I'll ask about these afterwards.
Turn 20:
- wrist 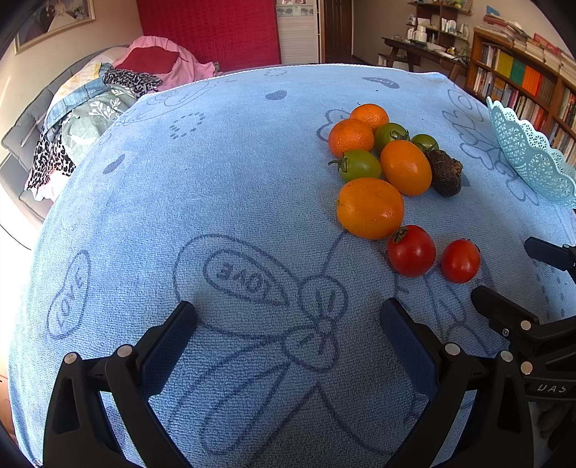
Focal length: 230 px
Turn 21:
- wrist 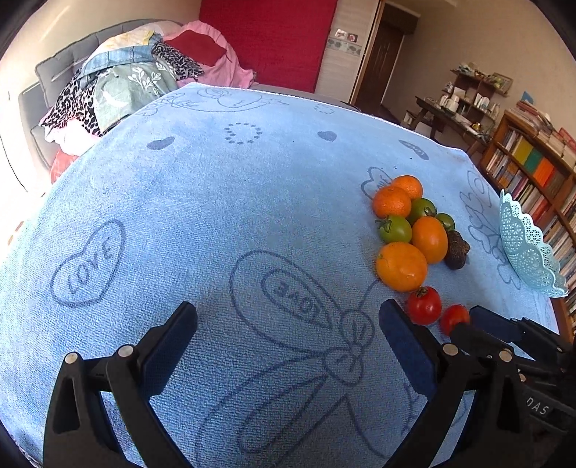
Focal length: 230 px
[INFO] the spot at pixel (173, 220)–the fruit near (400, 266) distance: 173 millimetres.
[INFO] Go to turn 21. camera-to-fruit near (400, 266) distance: 146 millimetres.
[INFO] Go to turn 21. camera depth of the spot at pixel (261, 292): 139 millimetres.
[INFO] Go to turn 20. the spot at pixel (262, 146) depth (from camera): 199 millimetres.
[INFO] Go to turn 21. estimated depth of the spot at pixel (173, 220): 159 millimetres.
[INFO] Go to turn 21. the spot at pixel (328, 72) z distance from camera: 2588 millimetres.
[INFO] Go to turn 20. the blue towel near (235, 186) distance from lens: 167 millimetres.
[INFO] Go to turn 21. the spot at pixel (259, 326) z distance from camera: 124 millimetres.
